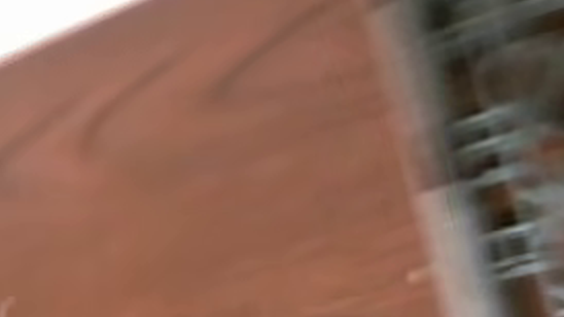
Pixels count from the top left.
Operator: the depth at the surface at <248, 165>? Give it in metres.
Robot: It's 0.434 metres away.
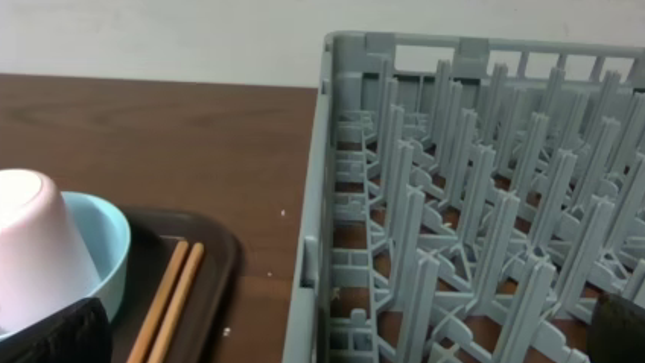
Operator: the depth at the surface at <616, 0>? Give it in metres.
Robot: It's 0.541 metres away.
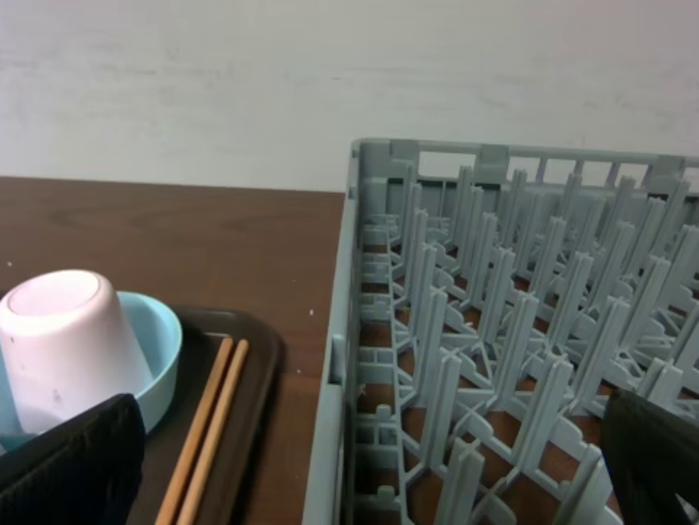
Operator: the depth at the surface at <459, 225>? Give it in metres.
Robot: It's 0.475 metres away.
